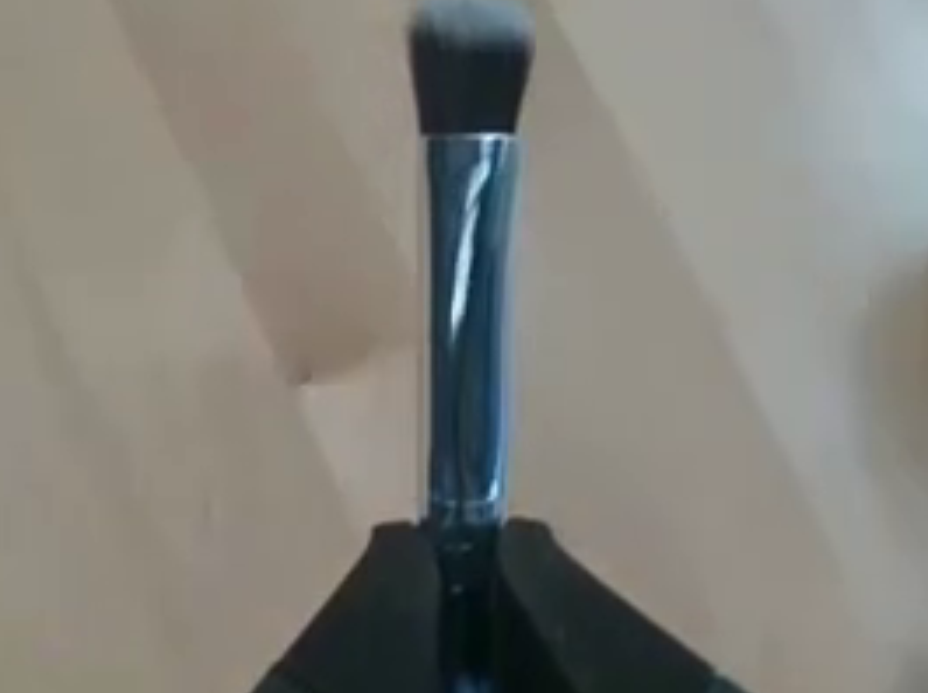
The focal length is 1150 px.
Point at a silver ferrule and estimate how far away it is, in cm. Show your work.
Pixel: (474, 166)
Opposite edges: (472, 138), (472, 526)
Size in the image = 526 - 138 = 388 px
Real size: about 3.5 cm
Depth = focal length * real size / size in the image = 1150 * 3.5 / 388 = 10.4 cm
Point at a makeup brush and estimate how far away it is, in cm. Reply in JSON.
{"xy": [464, 519], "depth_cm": 10.3}
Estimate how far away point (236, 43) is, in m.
0.314
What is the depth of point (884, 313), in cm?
39.3
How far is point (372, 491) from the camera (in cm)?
29.2
